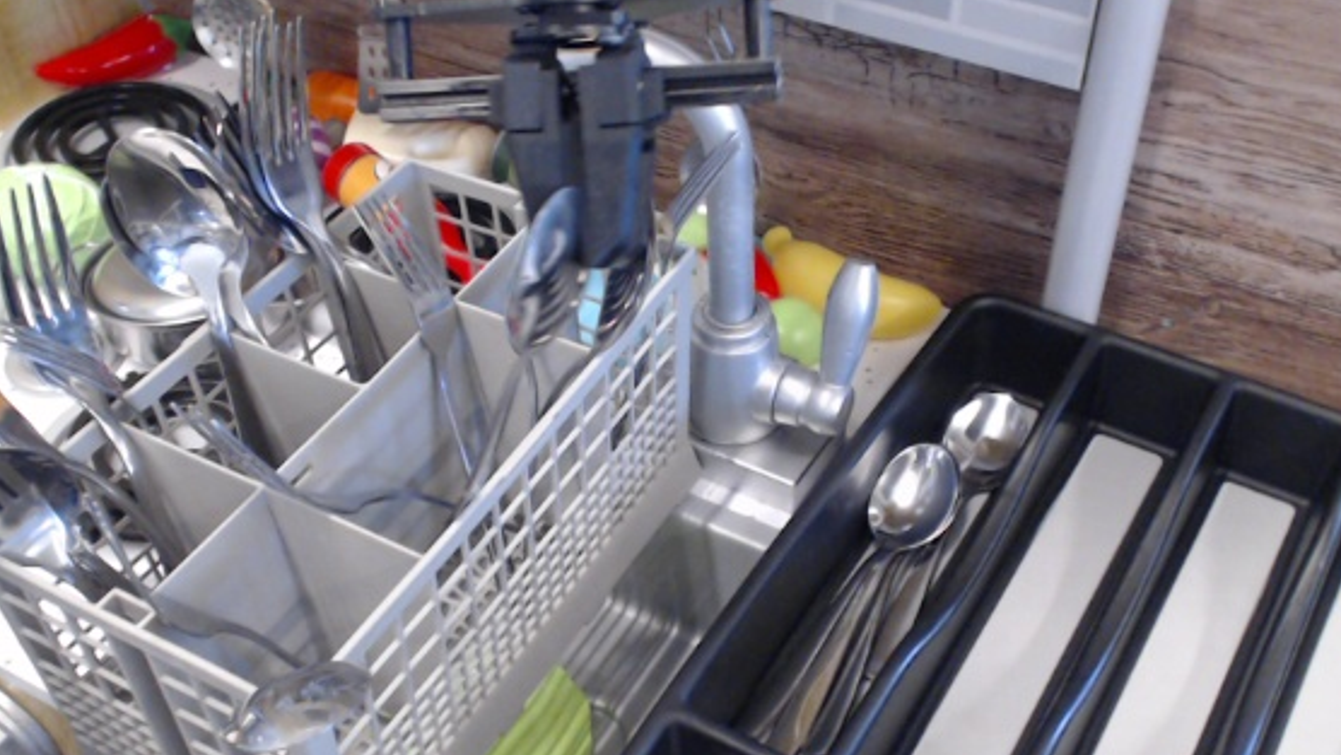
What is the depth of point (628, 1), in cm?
35.2
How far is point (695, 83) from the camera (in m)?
0.360
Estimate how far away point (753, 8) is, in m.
0.357
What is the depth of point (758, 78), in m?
0.358
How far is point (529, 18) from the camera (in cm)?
37.4
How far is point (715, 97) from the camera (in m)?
0.360
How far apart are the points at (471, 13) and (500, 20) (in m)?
0.019
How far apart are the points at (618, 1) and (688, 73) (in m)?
0.024
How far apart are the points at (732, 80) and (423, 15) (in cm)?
7.8
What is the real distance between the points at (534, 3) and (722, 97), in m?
0.050
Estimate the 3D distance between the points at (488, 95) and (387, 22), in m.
0.031
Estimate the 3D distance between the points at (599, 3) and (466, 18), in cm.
3.6
